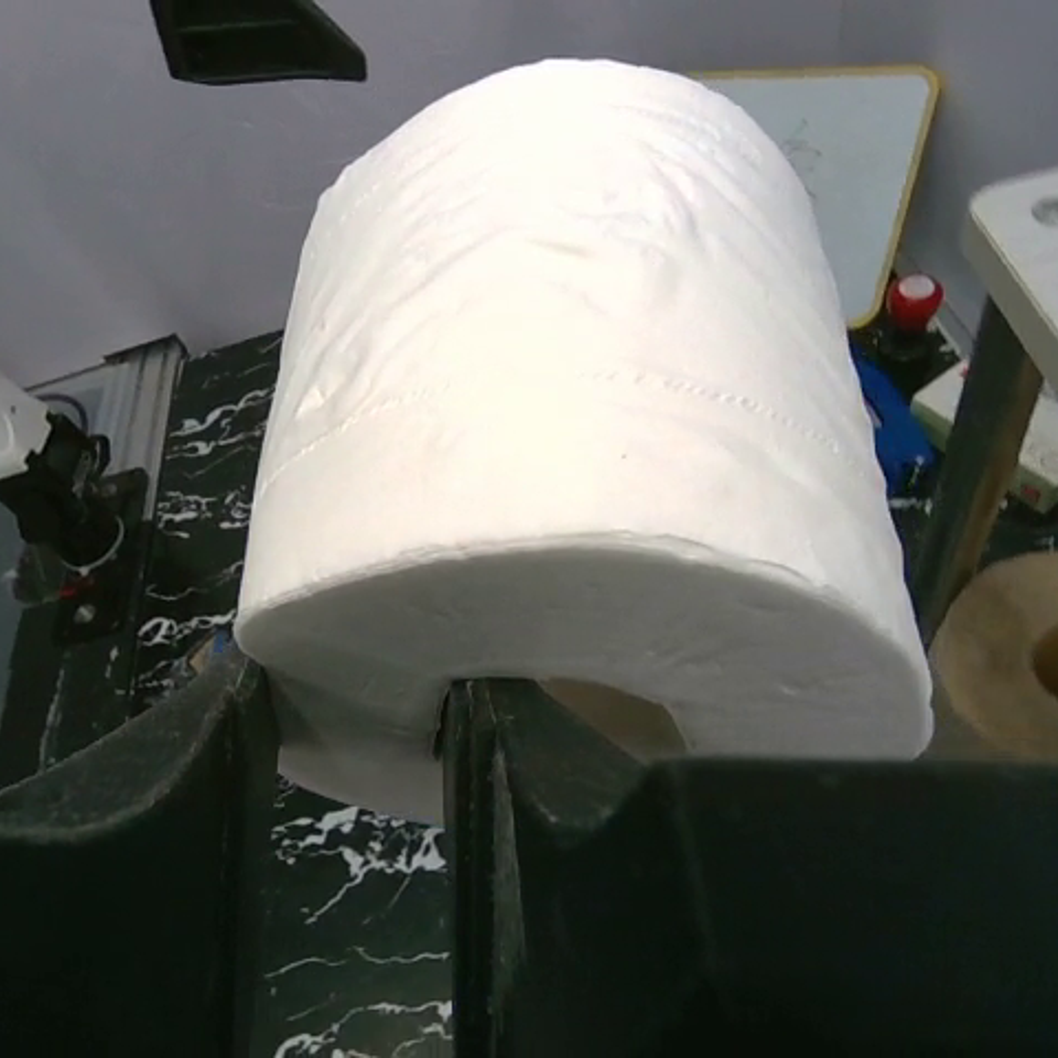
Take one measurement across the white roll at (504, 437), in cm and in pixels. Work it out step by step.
Actual size ≈ 8.7 cm
Endpoints: (259, 468), (860, 393)
Size in the image = sqrt((860 - 259)^2 + (468 - 393)^2) = 606 px
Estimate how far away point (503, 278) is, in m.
0.12
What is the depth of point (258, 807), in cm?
9.2
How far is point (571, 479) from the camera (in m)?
0.10
